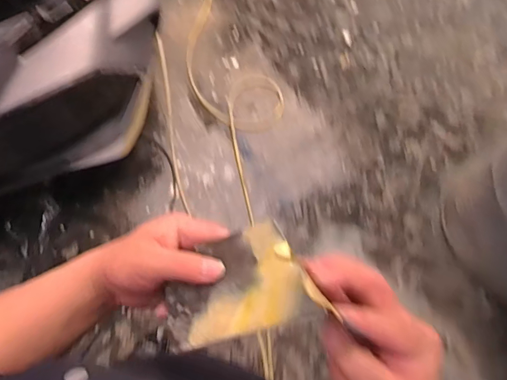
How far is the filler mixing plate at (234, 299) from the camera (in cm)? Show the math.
Edge pixels: (166, 321), (301, 272)
Actual size ≈ 10.7 cm
Size in pixels = √((301 − 166)² + (321 − 272)²) = 144 px
Focal length ≈ 420 px
Depth = focal length × actual size / size in pixels = 420 × 10.7 / 144 = 31.2 cm
